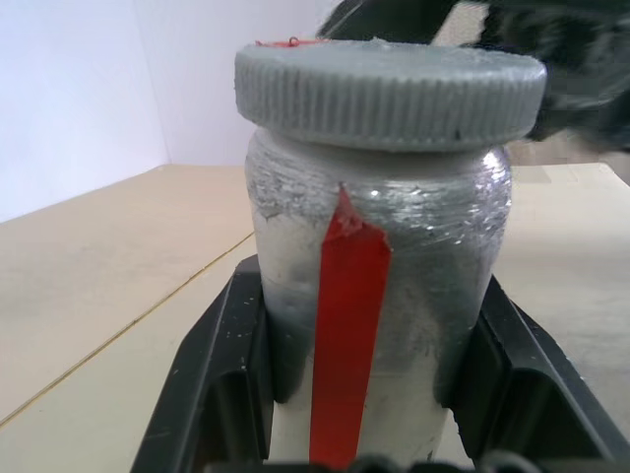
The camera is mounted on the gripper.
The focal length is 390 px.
### the depth at the jar at (413,266)?
[A] 0.03 m [B] 0.06 m
B

### Tell which is farther away: point (178,307) or point (289,366).
[A] point (178,307) [B] point (289,366)
A

### Please report the distance between the lens and point (250,346).
[A] 0.06 m [B] 0.15 m [C] 0.10 m
A

### Would you say point (331,182) lies more than 0.03 m from where the camera is?
[A] Yes [B] No
A

